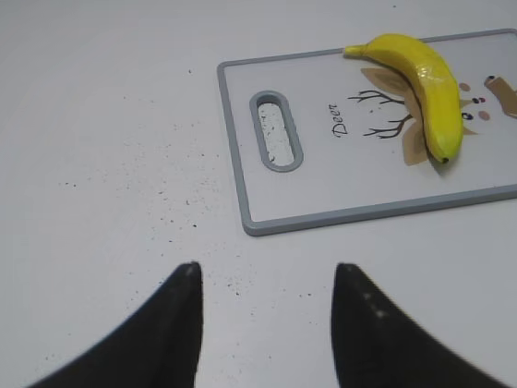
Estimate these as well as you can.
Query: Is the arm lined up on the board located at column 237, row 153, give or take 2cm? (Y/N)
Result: N
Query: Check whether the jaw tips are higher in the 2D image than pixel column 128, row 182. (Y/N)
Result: N.
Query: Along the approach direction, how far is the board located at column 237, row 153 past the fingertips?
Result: Looks like 296mm.
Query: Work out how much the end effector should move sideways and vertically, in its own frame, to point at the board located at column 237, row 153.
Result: It's 24mm to the left and 54mm down.
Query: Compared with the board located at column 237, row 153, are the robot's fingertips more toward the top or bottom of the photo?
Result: The robot's fingertips are nearer the bottom of the photo than the board located at column 237, row 153.
